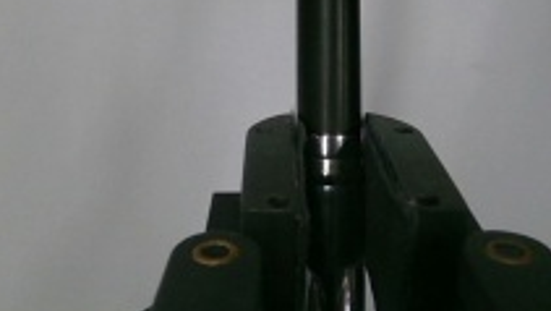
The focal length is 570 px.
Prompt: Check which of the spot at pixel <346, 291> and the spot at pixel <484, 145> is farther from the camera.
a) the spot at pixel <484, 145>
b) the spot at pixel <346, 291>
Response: a) the spot at pixel <484, 145>

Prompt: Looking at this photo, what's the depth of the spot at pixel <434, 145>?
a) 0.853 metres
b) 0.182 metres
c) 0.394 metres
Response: b) 0.182 metres

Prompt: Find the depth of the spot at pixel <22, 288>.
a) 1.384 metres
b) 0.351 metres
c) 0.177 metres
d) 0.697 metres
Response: c) 0.177 metres

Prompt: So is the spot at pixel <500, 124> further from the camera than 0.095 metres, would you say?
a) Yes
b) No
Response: a) Yes

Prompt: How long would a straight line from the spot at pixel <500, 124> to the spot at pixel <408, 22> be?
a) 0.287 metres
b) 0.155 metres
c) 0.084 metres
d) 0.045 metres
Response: d) 0.045 metres

